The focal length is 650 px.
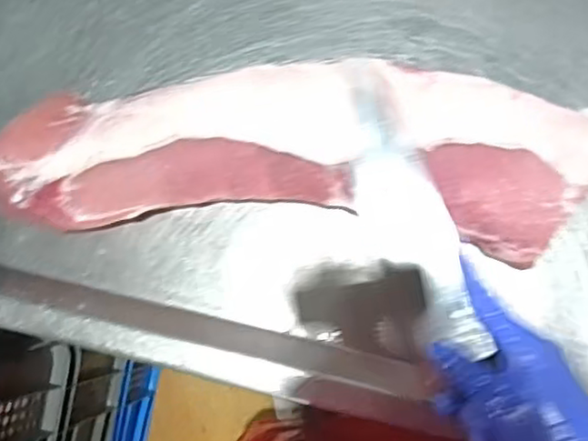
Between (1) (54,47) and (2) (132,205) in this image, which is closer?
(2) (132,205)

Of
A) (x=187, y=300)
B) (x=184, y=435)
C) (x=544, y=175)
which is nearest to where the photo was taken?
(x=544, y=175)

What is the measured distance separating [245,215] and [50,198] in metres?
0.164

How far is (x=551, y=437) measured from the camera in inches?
15.91

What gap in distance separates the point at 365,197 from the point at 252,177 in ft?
0.305

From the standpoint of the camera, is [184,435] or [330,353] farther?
[184,435]

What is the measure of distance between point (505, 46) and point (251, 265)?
0.287 m

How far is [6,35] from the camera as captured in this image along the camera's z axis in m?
0.602

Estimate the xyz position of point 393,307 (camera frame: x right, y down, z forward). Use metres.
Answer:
(0.080, 0.071, 0.537)

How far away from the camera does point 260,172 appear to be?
0.528 meters

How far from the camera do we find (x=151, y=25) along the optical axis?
1.950ft

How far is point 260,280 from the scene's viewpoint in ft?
1.828

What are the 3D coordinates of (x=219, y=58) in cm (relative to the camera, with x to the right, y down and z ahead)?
(-6.8, -14.6, 58.8)

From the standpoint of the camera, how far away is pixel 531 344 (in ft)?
1.428

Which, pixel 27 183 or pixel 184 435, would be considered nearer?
pixel 27 183

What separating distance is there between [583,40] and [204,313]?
39.6cm

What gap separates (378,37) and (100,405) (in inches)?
32.02

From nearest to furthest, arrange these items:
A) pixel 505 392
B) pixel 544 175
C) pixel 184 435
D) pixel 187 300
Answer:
1. pixel 505 392
2. pixel 544 175
3. pixel 187 300
4. pixel 184 435

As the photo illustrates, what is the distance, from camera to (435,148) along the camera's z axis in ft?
1.653

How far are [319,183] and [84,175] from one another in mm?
192

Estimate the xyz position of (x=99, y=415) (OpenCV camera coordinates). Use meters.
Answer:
(-0.335, 0.335, 1.096)

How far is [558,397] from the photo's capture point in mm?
418

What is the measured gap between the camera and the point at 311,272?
1.809ft
